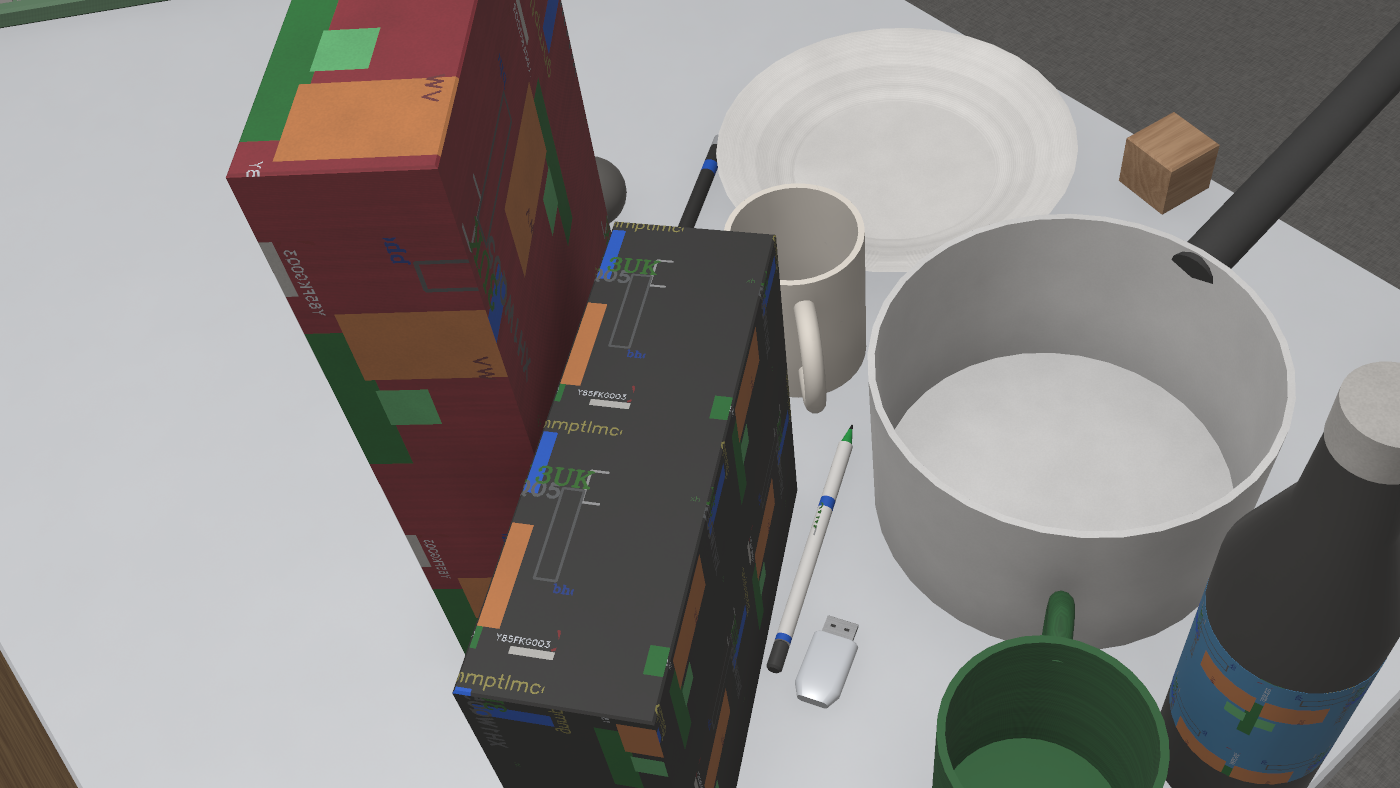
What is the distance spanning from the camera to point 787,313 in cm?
64.5

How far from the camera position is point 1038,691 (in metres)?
0.536

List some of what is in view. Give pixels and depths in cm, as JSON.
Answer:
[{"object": "mug", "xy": [820, 301], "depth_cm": 64.0}, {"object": "box", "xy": [645, 528], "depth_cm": 44.9}]

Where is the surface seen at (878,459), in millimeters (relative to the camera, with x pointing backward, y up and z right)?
(-595, -28, 76)

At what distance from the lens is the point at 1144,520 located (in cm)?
62.7

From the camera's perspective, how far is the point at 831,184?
779 mm

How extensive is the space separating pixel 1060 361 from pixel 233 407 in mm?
424

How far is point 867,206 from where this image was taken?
2.511 feet

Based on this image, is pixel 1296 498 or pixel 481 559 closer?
pixel 1296 498

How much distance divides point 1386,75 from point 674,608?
0.426 m

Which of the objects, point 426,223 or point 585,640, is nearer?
point 426,223

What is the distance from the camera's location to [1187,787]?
1.780 feet

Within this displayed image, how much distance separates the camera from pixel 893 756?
57.5cm

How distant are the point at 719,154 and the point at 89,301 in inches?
14.37

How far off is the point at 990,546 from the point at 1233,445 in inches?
6.12

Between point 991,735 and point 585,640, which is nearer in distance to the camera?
point 585,640

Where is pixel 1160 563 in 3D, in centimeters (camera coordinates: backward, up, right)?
(-54.1, -6.6, 17.9)

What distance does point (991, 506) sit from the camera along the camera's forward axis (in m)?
0.639
